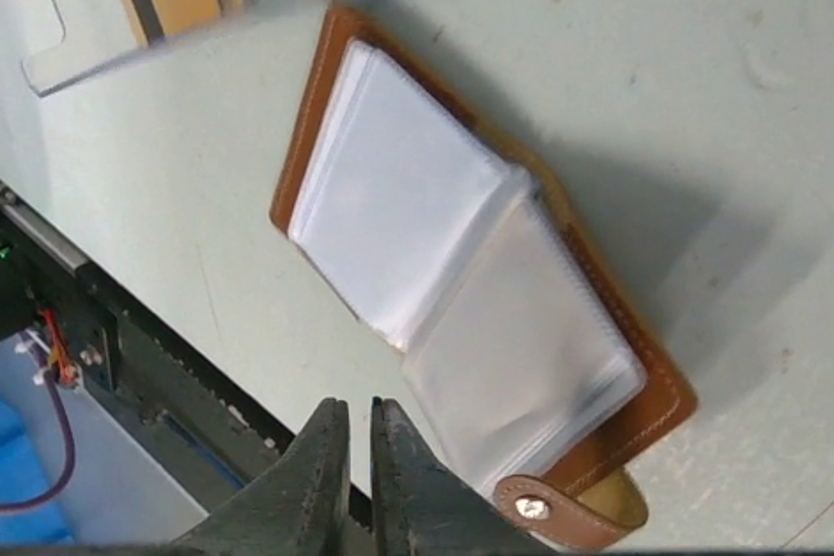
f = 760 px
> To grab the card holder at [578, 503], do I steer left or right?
right
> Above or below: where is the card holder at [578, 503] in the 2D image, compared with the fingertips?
below
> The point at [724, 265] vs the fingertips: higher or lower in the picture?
higher
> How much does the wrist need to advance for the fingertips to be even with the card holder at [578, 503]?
approx. 1 cm
